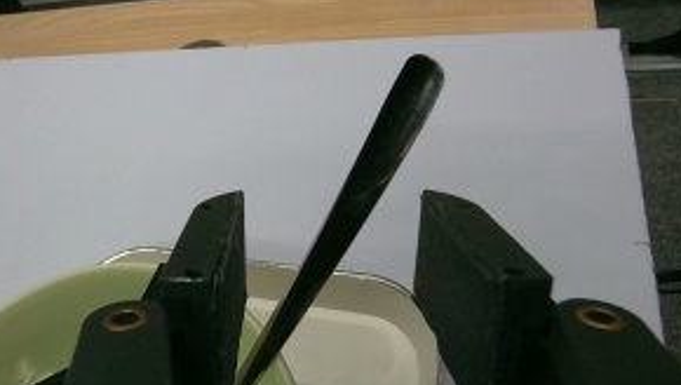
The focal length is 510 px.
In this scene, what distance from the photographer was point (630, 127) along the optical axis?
223mm

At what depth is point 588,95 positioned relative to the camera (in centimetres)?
23.7

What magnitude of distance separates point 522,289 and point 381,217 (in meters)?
0.147

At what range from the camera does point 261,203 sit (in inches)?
9.23

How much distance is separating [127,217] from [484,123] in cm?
17.6

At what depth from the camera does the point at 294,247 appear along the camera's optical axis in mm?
216

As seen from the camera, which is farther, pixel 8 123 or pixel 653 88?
pixel 653 88

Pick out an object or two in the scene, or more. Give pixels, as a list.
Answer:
- spoon (358, 196)

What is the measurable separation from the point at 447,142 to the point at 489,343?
17.1 cm

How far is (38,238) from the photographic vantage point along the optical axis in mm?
247

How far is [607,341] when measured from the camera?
0.066 meters

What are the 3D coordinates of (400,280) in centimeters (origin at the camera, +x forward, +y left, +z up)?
(19.9, -2.2, -3.4)

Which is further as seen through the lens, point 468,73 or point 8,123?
point 8,123

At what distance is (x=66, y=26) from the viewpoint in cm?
41.1

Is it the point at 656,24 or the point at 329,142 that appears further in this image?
the point at 656,24

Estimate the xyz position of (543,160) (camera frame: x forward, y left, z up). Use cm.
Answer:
(22.0, -8.3, 1.3)

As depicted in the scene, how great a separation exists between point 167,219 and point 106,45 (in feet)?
0.705

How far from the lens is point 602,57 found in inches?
9.84
